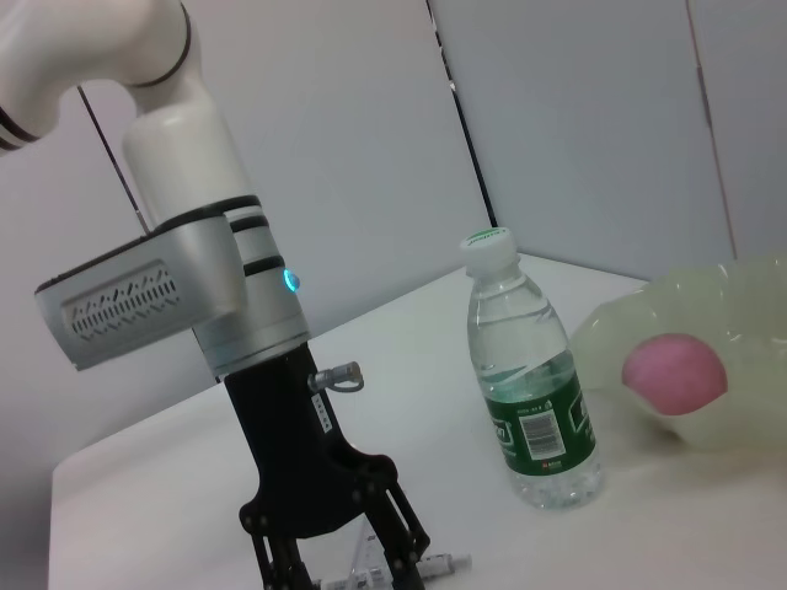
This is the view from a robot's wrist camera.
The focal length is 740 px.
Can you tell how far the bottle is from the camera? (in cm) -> roughly 44.1 cm
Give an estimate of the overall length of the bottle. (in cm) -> roughly 18.5 cm
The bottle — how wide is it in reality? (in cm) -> roughly 5.9 cm
